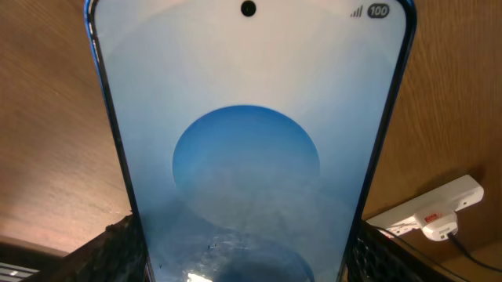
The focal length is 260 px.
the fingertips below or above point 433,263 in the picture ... above
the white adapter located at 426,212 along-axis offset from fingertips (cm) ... 22.5
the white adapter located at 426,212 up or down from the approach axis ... down
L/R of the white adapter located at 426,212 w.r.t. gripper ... right
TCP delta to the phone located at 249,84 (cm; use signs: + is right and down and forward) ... 0.1, -5.7, -0.8
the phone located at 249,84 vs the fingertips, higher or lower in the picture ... higher
